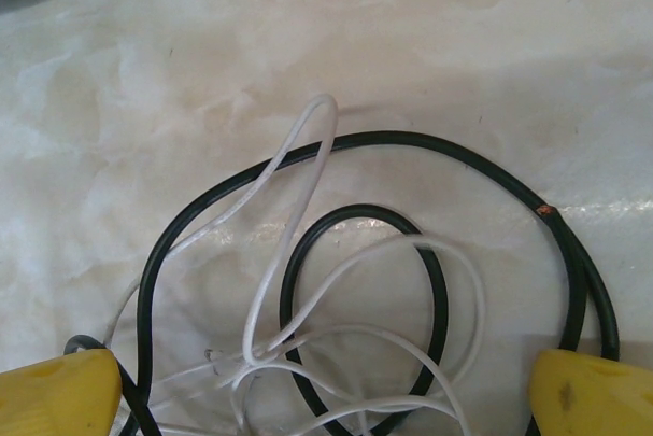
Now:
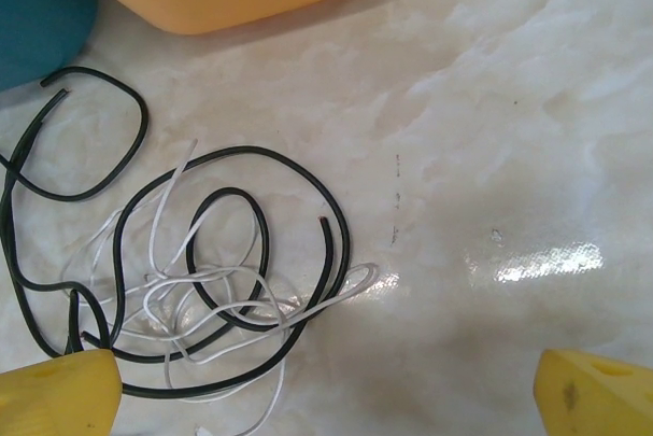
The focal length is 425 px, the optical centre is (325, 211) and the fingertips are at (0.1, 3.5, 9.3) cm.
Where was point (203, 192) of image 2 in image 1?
[313, 212]
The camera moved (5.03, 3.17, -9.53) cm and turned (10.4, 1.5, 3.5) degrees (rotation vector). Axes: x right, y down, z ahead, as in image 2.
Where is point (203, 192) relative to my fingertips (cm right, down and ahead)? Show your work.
In image 1: (313, 212)
Lens distortion: small
Without the rotation = (313, 212) rotated by (-10.4, -1.5, -3.5) degrees = (304, 291)
Shift in x = 304 − 203 = 101 px
Pixels from centre = 304 − 325 = -21 px
Depth = (focal length × move right − pixels from centre × move ahead) / shift = (425 × 5.03 − (-21) × (-9.53)) / 101 = (2137.75 − 200.13) / 101 = 1937.62 / 101 = 19.2 cm
Right of the camera = (x − centre x) × depth / focal length = (203 − 325) × 19.2 / 425 = -5.5 cm
Down from the camera = (y − centre y) × depth / focal length = (192 − 211) × 19.2 / 425 = -0.9 cm
From the fingertips = (right, down, depth) − fingertips = (-5.5, -0.9, 19.2) − (0.1, 3.5, 9.3) = (-5.6, -4.4, 9.9) cm
Between the fingers? no
